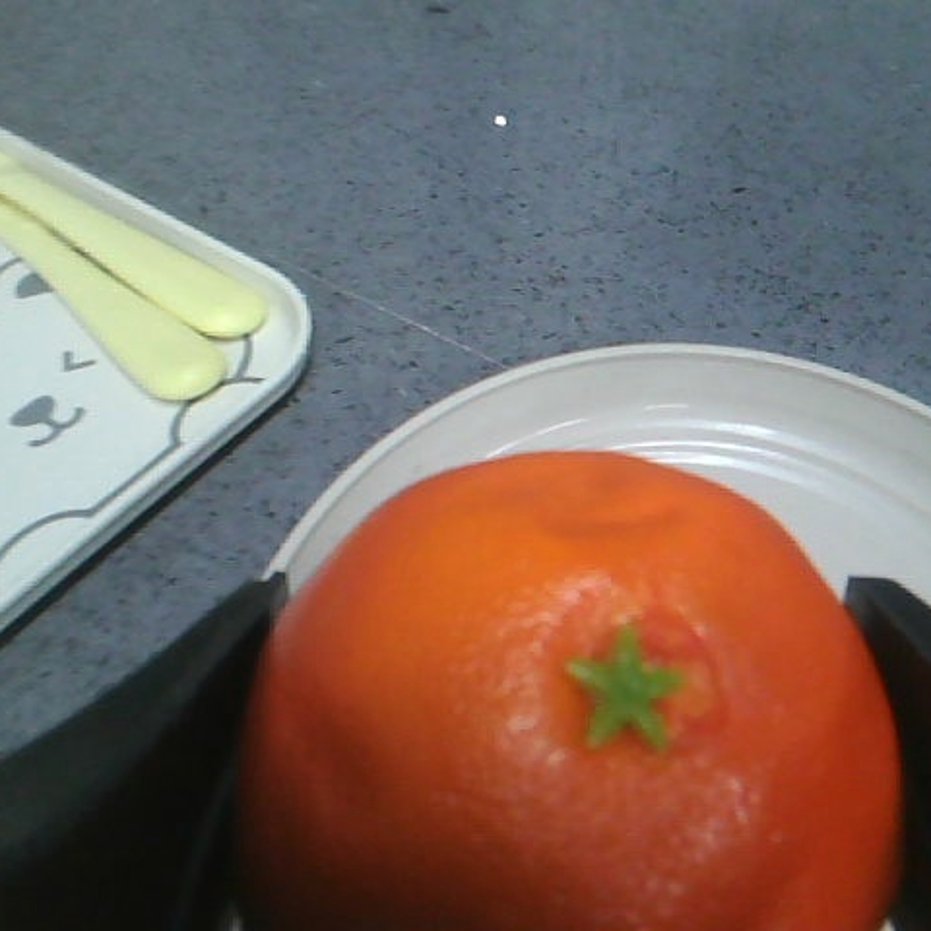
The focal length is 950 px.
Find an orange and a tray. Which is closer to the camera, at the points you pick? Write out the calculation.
Orange: pixel (571, 697), depth ~ 7.7 cm
Tray: pixel (63, 450), depth ~ 24.5 cm
Compare the depths: 7.7 < 24.5
Closer: orange
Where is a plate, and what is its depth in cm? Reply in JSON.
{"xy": [889, 489], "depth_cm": 24.3}
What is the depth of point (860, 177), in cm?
35.7
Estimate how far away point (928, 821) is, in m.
0.09
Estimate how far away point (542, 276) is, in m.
0.31
